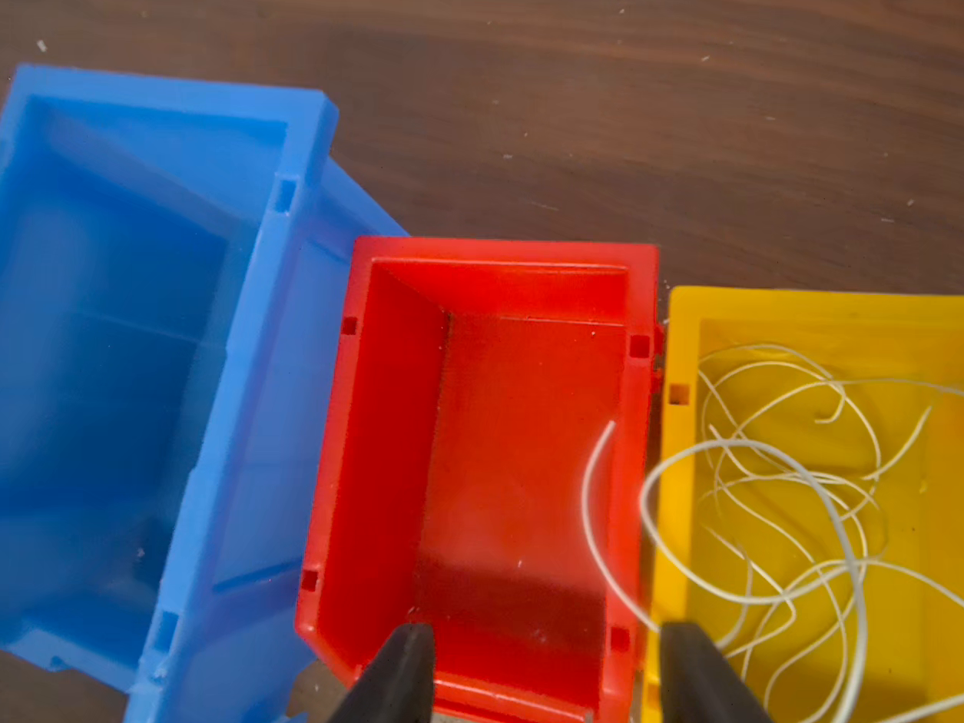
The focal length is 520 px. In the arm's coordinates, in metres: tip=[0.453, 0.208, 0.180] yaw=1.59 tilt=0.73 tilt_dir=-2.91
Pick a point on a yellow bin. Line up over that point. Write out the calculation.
Yellow bin: at (881, 303)
Where the gripper would land: (588, 558)
Error right in the picture ≈ 0.104 m
Error up in the picture ≈ 0.085 m
Picture right, in the arm's axes = (cos(yaw), sin(yaw)) = (cos(1.59), sin(1.59)) = (-0.019, 1.000)
Picture up, in the arm's axes = (-sin(yaw), cos(yaw)) = (-1.000, -0.019)
Move = error right × picture right + error up × picture up = 0.104 × (-0.019, 1.000) + 0.085 × (-1.000, -0.019) = (-0.087, 0.102) m
Goal = tip + move = (0.453, 0.208) + (-0.087, 0.102) = (0.366, 0.310) m
Distance to move = √((-0.087)² + 0.102²) = 0.134 m
Lined up already (within 0.02 m)? 0.134 ≥ 0.02, so no
